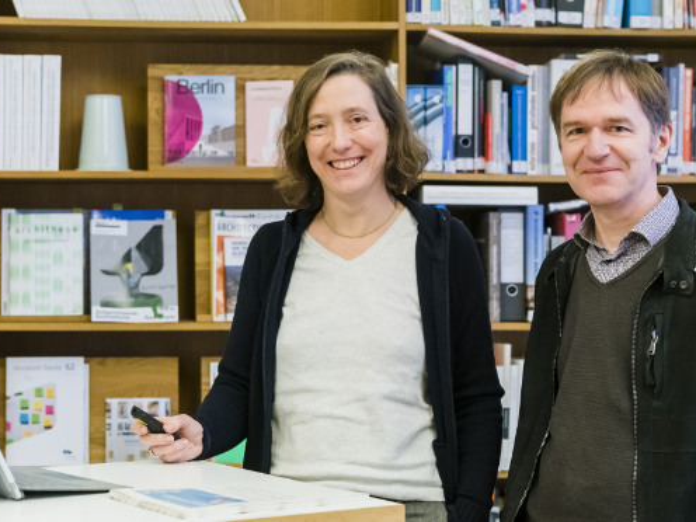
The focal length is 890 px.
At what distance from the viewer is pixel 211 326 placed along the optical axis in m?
2.49

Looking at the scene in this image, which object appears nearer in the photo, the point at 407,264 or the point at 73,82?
the point at 407,264

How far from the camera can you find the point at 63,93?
2731mm

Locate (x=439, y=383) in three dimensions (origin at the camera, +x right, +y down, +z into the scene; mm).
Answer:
(149, 199, 1436)

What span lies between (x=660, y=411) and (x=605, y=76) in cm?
47

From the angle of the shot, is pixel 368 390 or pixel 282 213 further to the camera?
pixel 282 213

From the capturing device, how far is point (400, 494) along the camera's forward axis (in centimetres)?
138

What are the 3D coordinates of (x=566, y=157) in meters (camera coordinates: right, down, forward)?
(0.32, -0.15, 1.29)

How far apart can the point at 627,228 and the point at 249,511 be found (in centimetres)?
68

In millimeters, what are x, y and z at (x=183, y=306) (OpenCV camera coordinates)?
(-495, 137, 2714)

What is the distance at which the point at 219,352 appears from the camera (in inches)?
109

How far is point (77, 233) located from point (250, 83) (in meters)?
0.63

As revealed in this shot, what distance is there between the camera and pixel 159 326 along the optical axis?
8.13 ft

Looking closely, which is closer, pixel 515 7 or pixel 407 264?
pixel 407 264

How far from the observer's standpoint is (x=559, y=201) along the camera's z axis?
273 cm

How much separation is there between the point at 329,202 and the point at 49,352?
1.50 metres

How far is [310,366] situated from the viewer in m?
1.46

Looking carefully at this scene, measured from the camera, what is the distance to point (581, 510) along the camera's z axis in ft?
3.92

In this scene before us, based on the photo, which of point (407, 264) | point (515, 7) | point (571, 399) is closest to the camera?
point (571, 399)

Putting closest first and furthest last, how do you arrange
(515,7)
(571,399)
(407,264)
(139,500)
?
(139,500), (571,399), (407,264), (515,7)

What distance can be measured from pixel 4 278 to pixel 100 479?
1.46 m

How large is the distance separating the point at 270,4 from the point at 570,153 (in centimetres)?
172

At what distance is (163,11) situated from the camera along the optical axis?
2.47 metres
